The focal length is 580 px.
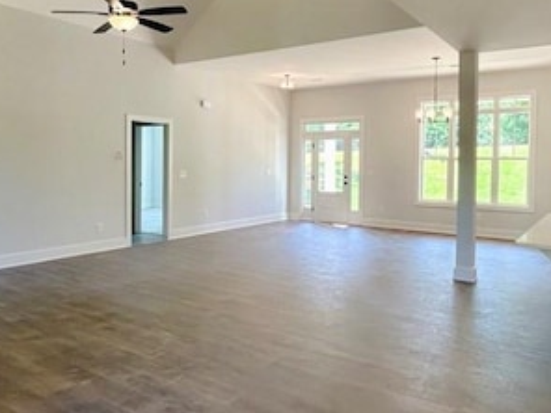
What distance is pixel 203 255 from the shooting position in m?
7.75

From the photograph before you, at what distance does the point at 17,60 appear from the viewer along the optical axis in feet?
21.8

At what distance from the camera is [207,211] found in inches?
387

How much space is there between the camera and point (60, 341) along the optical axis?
172 inches

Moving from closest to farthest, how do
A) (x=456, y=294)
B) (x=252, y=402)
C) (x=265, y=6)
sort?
(x=252, y=402), (x=456, y=294), (x=265, y=6)

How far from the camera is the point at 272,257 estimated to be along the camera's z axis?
25.2 feet

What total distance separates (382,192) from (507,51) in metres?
4.25

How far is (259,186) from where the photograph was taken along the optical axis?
11.1 m

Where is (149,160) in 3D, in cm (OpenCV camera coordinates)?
(-257, -95, 1163)

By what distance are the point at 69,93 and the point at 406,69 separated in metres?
5.18

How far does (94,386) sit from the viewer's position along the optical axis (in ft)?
11.9

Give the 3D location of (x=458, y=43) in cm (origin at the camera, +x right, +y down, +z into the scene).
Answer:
(192, -172, 606)

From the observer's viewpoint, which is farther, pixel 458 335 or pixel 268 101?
pixel 268 101

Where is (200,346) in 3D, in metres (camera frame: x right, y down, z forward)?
(-0.56, 1.02, 4.27)

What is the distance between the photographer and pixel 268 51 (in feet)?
25.3

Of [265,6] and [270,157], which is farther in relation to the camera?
[270,157]

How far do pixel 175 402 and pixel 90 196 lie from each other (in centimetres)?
485

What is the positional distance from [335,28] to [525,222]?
15.3 feet

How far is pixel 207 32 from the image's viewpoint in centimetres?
831

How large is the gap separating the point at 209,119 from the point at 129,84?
185 centimetres

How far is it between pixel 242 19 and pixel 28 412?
601 centimetres

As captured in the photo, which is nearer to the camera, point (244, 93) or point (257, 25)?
point (257, 25)

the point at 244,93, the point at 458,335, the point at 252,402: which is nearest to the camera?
the point at 252,402
